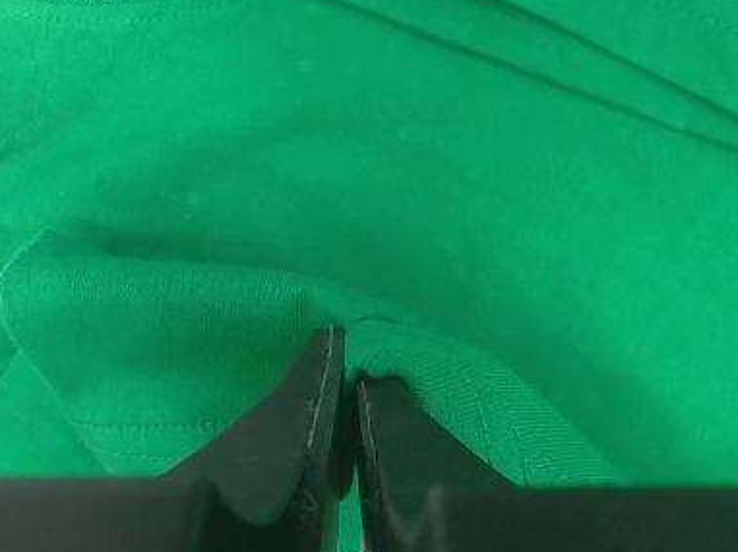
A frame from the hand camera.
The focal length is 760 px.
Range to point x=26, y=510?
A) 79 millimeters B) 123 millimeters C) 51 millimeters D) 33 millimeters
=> D) 33 millimeters
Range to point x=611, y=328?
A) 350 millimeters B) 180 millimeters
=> B) 180 millimeters
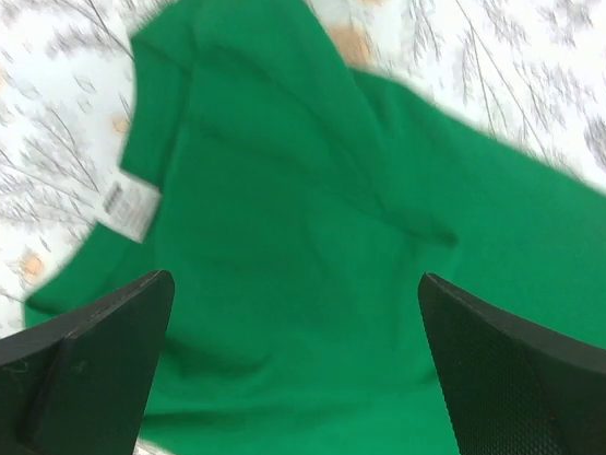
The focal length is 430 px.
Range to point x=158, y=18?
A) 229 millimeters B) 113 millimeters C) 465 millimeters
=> A) 229 millimeters
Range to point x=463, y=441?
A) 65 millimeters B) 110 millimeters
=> B) 110 millimeters
